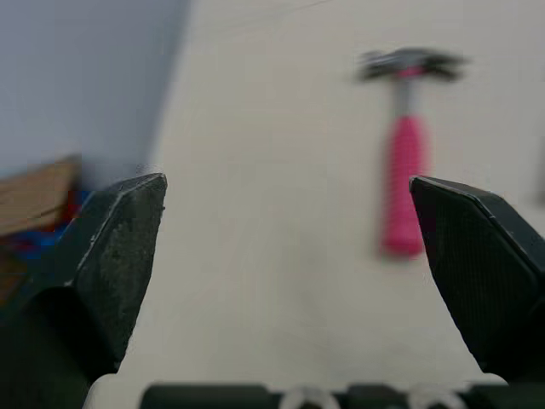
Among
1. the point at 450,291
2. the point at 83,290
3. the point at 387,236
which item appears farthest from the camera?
the point at 387,236

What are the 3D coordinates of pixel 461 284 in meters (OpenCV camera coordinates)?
(0.042, 0.018, 0.074)

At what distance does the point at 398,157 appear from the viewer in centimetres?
22.8

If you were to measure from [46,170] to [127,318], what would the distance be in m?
0.979

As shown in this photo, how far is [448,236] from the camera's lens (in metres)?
0.079

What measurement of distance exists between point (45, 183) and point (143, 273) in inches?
37.15

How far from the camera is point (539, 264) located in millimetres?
57

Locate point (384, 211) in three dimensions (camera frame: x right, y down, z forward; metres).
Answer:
(0.071, 0.005, 0.211)

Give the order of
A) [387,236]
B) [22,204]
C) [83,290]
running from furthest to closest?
[22,204] > [387,236] > [83,290]

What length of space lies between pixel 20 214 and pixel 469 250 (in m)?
1.001

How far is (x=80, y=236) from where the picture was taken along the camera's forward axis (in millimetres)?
61

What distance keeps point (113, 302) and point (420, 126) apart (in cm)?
23.8

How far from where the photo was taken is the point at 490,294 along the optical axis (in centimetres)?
6.5

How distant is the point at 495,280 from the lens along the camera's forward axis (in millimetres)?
64

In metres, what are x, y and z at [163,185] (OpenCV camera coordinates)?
(-0.032, -0.006, 0.099)

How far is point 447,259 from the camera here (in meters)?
0.079

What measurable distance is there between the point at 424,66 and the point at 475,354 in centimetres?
27.6

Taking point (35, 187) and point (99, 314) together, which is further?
point (35, 187)

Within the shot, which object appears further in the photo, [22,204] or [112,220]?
[22,204]

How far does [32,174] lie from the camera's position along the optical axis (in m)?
0.872

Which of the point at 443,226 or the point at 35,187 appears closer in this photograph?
the point at 443,226

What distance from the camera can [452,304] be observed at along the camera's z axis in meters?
0.077

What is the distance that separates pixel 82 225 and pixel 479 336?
83 millimetres
